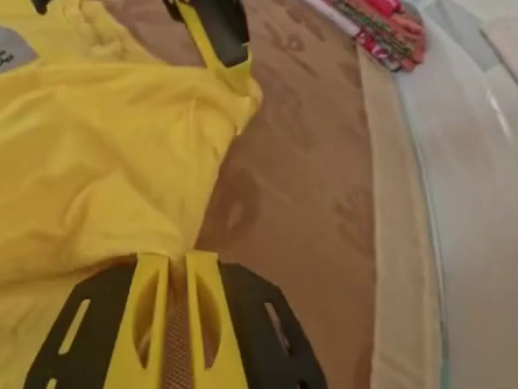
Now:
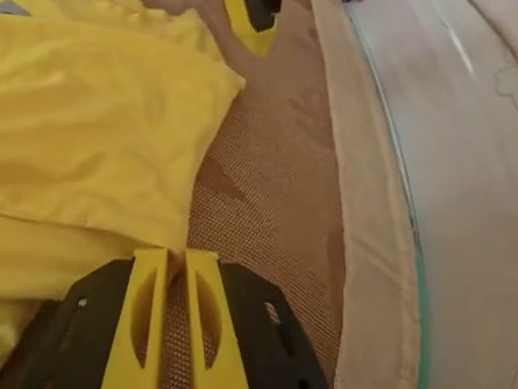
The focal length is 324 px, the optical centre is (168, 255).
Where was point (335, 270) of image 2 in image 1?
out of view
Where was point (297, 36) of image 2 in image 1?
[346, 121]
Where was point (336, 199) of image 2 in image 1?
[368, 312]
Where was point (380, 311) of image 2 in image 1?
out of view
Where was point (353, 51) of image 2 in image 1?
[400, 134]
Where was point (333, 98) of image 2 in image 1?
[376, 193]
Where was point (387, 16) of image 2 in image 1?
[435, 95]
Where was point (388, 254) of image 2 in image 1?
[415, 368]
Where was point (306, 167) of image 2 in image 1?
[341, 277]
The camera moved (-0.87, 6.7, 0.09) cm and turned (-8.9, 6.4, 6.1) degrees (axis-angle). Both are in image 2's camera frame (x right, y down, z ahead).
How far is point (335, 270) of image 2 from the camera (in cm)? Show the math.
Match in image 1: out of view, so can't triangulate
Estimated depth ≈ 37.7 cm
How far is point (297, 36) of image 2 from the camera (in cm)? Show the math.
Match in image 1: (346, 121)
Lens distortion: too large to triangulate
Estimated depth ≈ 60.4 cm
